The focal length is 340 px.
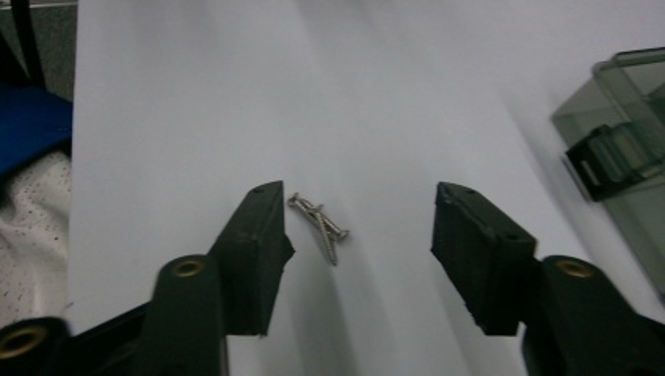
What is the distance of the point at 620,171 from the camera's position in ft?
0.453

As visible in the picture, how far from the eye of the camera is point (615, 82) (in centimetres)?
14.0

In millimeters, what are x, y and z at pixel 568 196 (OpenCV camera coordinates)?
(112, 4, 160)

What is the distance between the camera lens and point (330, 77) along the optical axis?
0.573ft

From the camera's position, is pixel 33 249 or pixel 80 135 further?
pixel 33 249

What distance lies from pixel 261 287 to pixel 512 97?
0.172 m

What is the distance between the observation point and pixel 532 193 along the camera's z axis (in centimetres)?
15.9

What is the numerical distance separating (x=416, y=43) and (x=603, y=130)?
10.1 centimetres

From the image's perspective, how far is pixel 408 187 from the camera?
0.153 metres

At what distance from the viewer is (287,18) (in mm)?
189

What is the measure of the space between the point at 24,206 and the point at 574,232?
27.5 cm

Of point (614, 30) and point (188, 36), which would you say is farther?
point (614, 30)

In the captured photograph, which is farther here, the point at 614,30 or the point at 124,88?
the point at 614,30

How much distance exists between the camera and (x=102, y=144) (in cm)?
14.6

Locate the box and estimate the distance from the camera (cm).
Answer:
(628, 133), 13.5 cm

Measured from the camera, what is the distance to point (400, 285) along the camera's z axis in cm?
13.5

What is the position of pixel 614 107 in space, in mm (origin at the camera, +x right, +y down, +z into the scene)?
(118, -34, 142)

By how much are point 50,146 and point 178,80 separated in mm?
110
